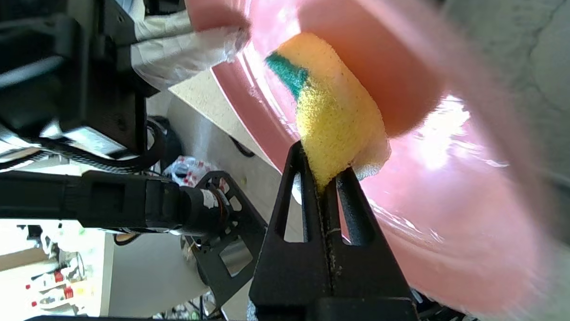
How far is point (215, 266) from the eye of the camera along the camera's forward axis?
55.5 cm

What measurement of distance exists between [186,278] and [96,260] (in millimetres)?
600

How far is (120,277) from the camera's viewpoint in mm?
1576

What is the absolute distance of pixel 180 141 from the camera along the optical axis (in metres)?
2.368

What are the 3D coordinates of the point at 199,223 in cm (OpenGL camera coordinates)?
(-14.4, -10.5, -51.7)

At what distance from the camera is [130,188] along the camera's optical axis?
425 mm

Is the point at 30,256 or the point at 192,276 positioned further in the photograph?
the point at 30,256

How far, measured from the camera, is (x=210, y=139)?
2089mm

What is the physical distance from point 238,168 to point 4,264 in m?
2.461

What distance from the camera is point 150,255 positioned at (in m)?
1.747

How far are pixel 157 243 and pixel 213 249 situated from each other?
1434 millimetres

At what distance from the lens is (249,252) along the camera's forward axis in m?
0.531

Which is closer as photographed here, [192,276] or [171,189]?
[171,189]

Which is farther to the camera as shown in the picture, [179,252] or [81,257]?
[179,252]

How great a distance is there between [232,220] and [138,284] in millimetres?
1353

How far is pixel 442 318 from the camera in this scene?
0.964 meters

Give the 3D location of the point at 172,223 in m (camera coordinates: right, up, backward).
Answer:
(-0.171, -0.096, -0.467)

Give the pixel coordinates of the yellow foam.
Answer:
(333, 118)
